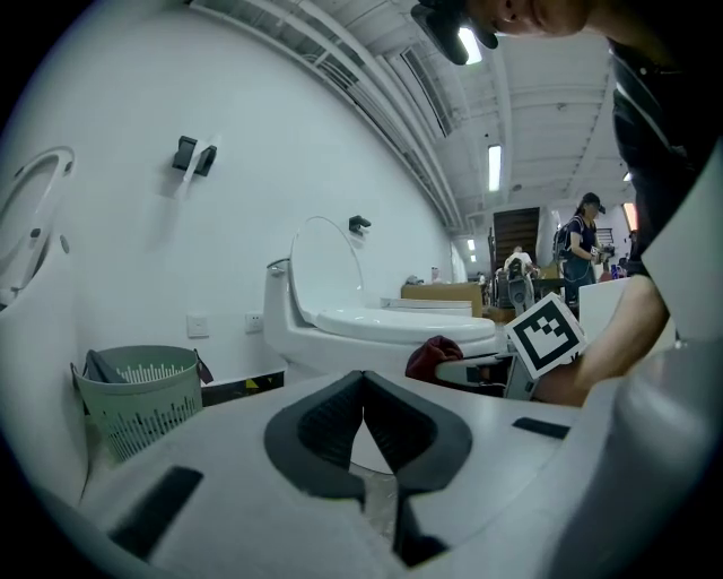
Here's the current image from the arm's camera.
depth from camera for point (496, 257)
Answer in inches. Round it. 142 inches
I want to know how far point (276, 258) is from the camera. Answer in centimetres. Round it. 82 centimetres
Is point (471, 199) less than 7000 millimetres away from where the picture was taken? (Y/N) Y
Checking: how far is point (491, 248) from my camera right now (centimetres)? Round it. 426 centimetres
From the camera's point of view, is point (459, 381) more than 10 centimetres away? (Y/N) Y
